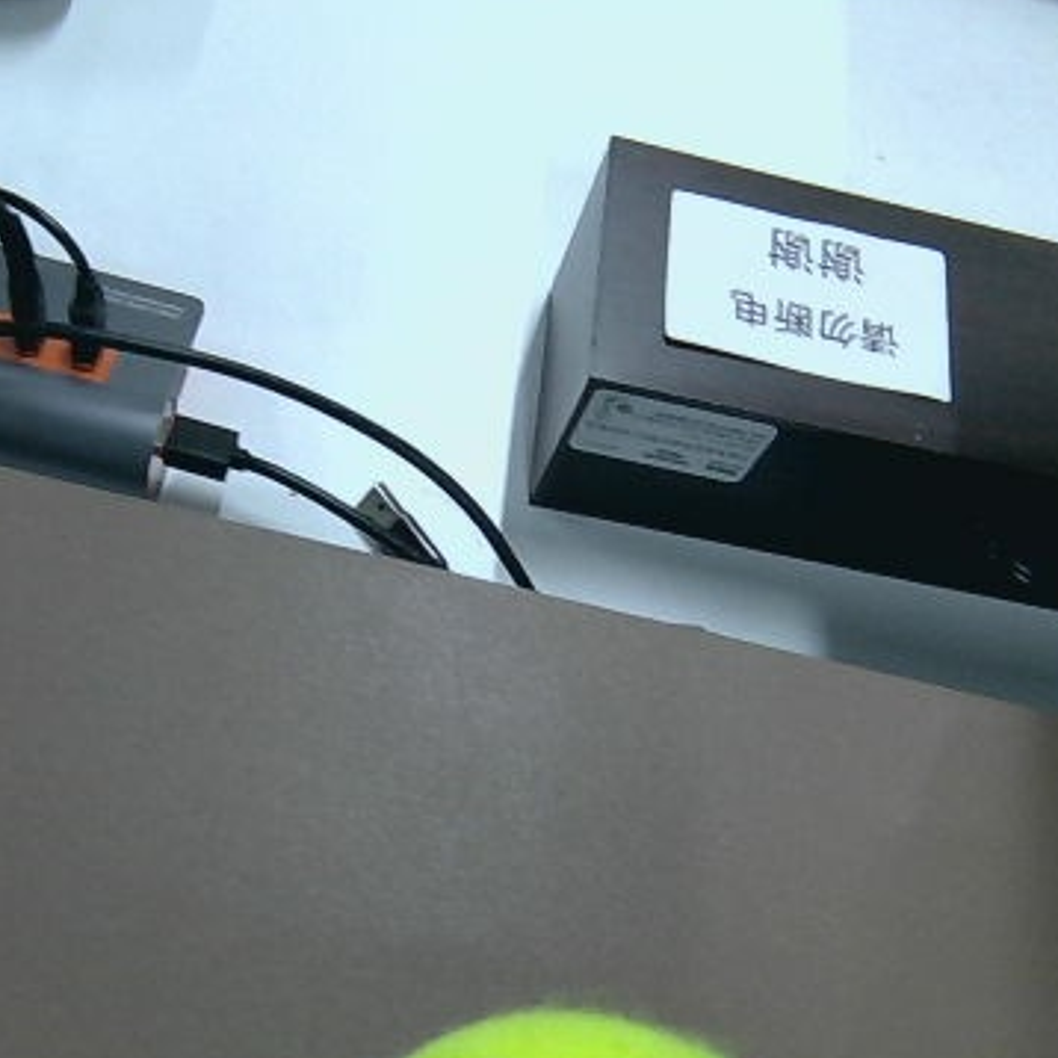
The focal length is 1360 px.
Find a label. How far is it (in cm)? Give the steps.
Position in the image: (778, 291)
Edges: (668, 264), (947, 329)
Apparent span = √((947 - 668)² + (329 - 264)²) = 286 px
Physical span ≈ 8.1 cm
Depth = focal length × physical span / apparent span = 1360 × 8.1 / 286 = 38.5 cm
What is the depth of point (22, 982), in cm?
23.9
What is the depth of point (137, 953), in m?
0.24
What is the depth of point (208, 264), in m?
0.42
